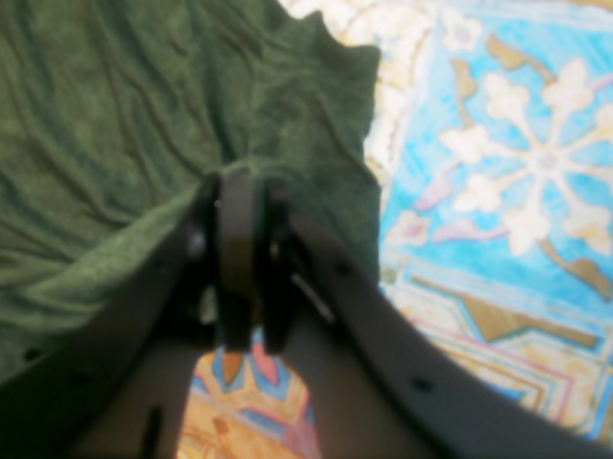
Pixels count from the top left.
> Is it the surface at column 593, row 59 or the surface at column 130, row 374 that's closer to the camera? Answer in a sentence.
Depth-wise, of the surface at column 593, row 59 and the surface at column 130, row 374, the nearer is the surface at column 130, row 374.
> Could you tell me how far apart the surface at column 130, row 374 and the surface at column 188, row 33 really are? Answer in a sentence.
From the surface at column 130, row 374 to the surface at column 188, row 33 it is 6.6 inches.
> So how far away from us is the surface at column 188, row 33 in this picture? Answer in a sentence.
Measured from the camera, the surface at column 188, row 33 is 7.2 inches away.
